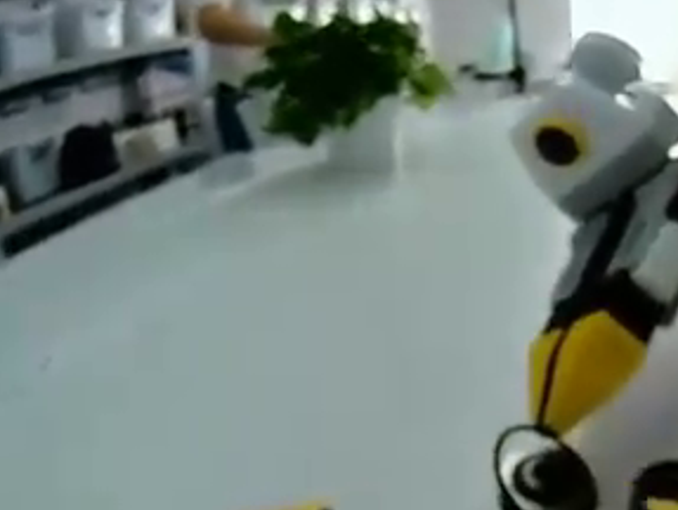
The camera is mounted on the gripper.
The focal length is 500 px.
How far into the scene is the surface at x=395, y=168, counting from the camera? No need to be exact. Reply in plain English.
From where the picture was taken, the surface at x=395, y=168 is about 87 cm away.
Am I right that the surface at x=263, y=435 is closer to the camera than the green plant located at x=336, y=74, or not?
yep
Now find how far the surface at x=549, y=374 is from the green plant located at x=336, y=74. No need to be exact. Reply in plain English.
A string stretched from the green plant located at x=336, y=74 to the surface at x=549, y=374 would measure 71 cm.
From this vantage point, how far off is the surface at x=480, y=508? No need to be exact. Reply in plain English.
Judging by eye, the surface at x=480, y=508 is 20 cm from the camera.
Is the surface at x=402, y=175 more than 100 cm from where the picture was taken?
nope
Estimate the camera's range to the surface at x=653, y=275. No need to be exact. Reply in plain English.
The distance between the lens and the surface at x=653, y=275 is 16 cm.
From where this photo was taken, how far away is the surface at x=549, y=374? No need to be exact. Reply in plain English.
The distance between the lens and the surface at x=549, y=374 is 18 cm.
